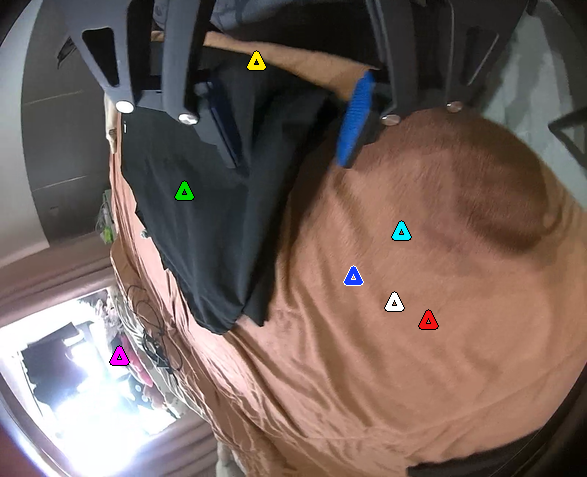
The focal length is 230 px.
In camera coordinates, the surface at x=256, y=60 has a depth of 5.0 inches.
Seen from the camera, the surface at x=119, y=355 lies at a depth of 44.4 inches.
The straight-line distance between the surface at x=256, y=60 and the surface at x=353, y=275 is 6.4 inches.
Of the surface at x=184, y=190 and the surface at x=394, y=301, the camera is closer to the surface at x=394, y=301.
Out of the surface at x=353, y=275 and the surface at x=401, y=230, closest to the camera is the surface at x=401, y=230.
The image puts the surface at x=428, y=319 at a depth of 4.5 inches.
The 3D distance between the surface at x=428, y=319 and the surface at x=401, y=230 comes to 2.5 inches.
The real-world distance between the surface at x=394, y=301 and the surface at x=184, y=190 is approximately 7.9 inches.
